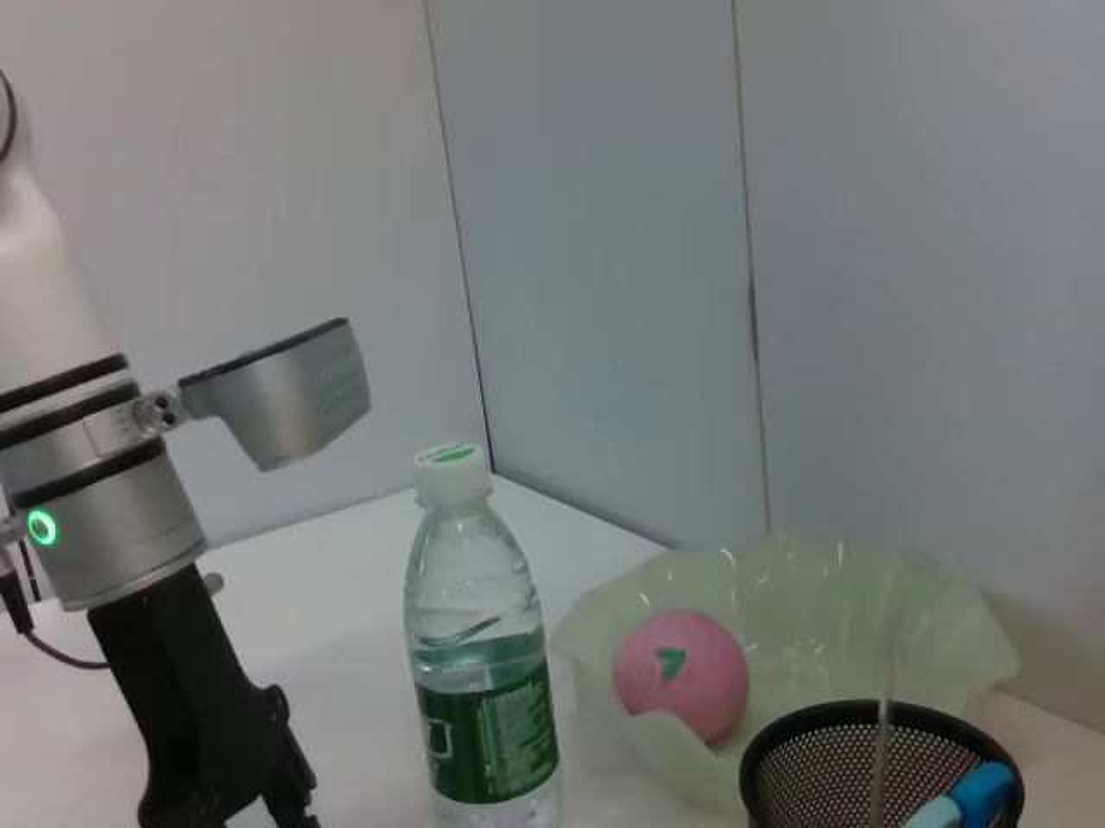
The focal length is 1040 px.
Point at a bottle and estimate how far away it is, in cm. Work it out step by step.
Pixel: (480, 690)
Endpoints: (407, 647), (544, 630)
Span in pixels = √((544 - 407)² + (647 - 630)²) = 138 px
True span ≈ 5.8 cm
Depth = focal length × true span / span in pixels = 1040 × 5.8 / 138 = 43.7 cm
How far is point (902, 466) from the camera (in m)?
0.551
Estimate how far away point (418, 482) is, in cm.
42.5
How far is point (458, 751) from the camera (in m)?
0.443
